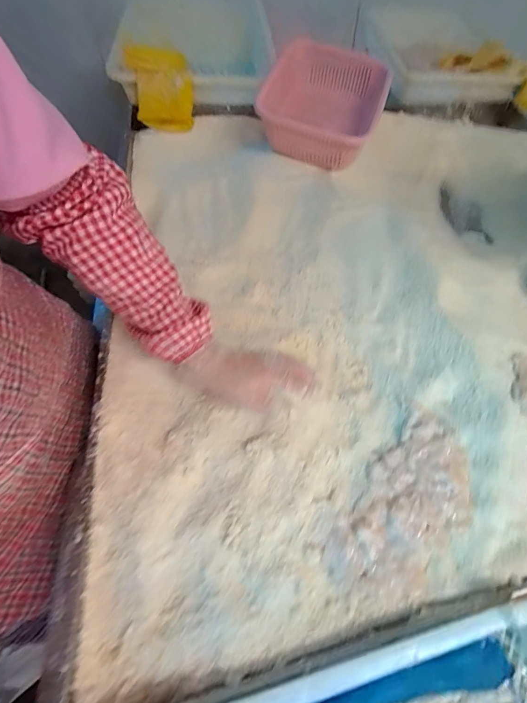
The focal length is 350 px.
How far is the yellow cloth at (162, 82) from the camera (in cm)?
64.1
